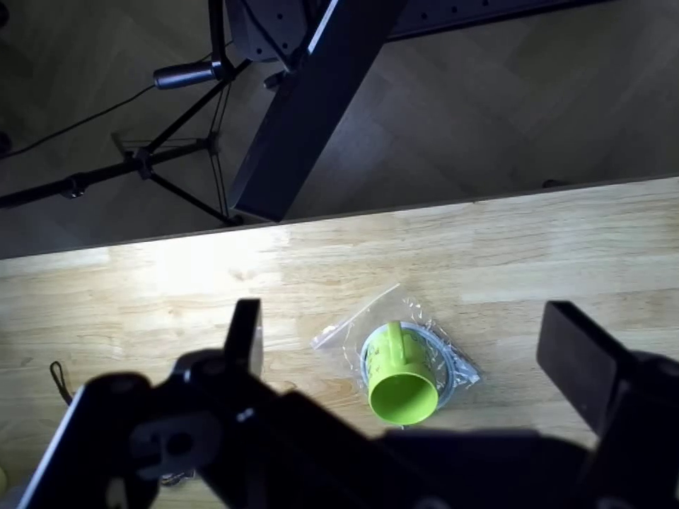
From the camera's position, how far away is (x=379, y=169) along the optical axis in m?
1.38

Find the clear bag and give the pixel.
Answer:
(349, 333)

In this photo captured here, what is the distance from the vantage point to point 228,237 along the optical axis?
72.5 centimetres

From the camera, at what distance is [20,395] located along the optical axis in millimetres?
868

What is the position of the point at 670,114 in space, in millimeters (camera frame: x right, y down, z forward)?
(765, -325, 1260)

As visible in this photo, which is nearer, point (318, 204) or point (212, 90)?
point (212, 90)

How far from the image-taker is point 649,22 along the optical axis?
1.21m

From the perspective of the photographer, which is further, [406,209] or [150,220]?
[150,220]

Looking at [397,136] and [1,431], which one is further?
[397,136]

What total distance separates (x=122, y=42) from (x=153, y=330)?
960 millimetres

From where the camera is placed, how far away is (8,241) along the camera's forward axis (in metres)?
1.63

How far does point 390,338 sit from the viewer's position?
643 millimetres

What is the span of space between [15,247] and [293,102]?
1373 mm

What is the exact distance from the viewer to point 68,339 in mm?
816

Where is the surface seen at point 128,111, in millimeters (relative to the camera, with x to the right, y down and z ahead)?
(-594, -403, 1428)

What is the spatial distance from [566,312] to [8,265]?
869mm

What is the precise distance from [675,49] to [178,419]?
4.757ft

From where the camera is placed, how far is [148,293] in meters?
0.77
